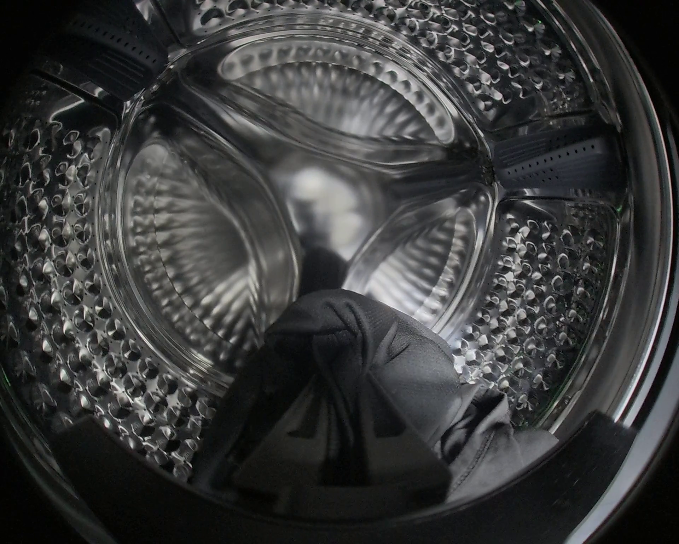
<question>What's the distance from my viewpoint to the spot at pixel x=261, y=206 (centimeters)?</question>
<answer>The depth is 13.6 cm.</answer>
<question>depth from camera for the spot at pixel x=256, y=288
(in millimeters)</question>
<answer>Roughly 159 mm.</answer>
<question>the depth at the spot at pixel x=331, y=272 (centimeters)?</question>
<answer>About 15.8 cm from the camera.</answer>
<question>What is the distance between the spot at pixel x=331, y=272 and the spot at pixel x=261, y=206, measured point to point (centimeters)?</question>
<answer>About 8.0 cm apart.</answer>
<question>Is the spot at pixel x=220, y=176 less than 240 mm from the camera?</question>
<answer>yes</answer>
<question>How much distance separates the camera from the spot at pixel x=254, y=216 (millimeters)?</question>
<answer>The camera is 138 mm from the spot at pixel x=254, y=216.</answer>
